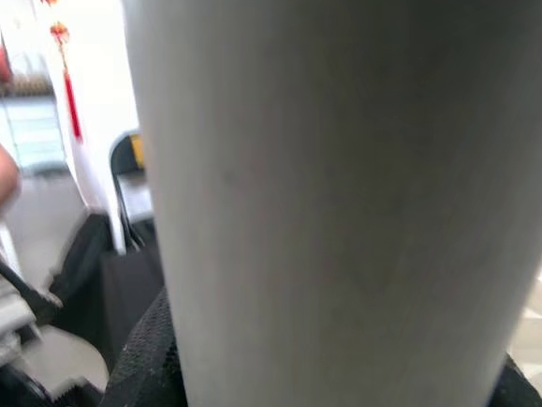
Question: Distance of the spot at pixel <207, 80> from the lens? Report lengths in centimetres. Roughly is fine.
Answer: 4 centimetres

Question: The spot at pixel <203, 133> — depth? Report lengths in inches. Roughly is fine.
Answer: 2 inches

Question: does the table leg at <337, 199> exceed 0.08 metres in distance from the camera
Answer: no

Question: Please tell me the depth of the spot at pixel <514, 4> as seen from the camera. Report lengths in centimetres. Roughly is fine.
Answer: 4 centimetres

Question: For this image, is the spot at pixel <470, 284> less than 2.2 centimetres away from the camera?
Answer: no

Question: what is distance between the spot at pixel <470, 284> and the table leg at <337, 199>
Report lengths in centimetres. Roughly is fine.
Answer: 2 centimetres

